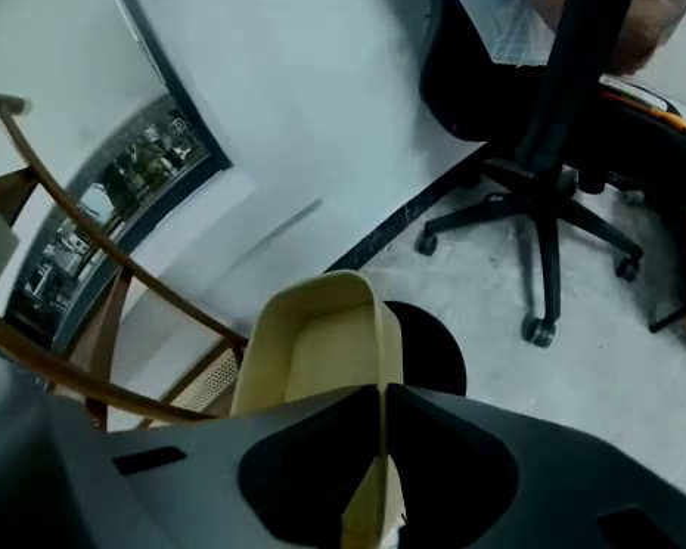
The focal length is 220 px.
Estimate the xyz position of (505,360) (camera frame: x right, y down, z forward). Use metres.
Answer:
(0.359, 0.198, 0.399)

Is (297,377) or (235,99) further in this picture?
(235,99)

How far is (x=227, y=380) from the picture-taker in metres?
0.55

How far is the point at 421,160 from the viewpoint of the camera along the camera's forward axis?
1.968 ft

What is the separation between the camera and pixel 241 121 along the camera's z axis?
1.041ft

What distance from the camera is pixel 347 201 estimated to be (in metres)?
0.54

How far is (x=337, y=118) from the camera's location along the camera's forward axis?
1.337 ft

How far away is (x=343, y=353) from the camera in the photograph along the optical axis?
5.95 inches

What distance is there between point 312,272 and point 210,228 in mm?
274

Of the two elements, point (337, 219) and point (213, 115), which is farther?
point (337, 219)

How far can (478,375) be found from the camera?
1.339ft

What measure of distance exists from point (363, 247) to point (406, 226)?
187 mm

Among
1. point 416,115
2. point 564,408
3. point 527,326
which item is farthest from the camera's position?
point 416,115

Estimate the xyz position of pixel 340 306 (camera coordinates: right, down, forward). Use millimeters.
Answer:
(-2, 23, 165)

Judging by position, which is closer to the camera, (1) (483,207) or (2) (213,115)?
(2) (213,115)

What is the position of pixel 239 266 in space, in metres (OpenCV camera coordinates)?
(-0.217, -0.017, 0.460)

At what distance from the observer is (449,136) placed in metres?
0.60

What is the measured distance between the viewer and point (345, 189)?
1.694 feet

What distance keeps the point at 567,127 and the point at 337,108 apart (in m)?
0.40

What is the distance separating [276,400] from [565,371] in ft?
1.89

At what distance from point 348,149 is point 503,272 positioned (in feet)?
1.68

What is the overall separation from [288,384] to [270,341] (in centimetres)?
3.7

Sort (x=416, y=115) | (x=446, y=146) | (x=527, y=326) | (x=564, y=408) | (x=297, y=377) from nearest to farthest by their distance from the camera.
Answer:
(x=297, y=377) → (x=564, y=408) → (x=527, y=326) → (x=416, y=115) → (x=446, y=146)
